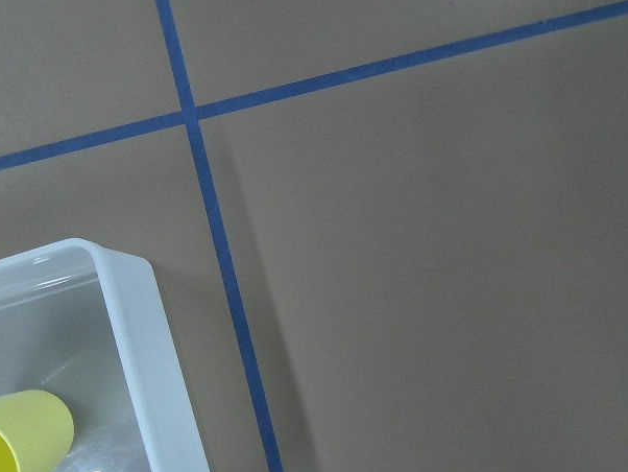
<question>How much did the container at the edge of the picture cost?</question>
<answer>I can't tell its price from a photo.</answer>
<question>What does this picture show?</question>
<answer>It shows a greyish-brown surface marked with crossing blue lines, with part of a pale bin holding a yellow cup-like object in the lower left corner.</answer>
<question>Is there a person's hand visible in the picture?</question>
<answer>No, there isn't.</answer>
<question>distance from camera to the cup near column 19, row 440?</question>
<answer>~27.6 centimeters.</answer>
<question>When you look at this picture and think about how far things are from the camera, which would you say is nearer, the spot at column 62, row 374 or the spot at column 74, row 244?</question>
<answer>The spot at column 74, row 244.</answer>
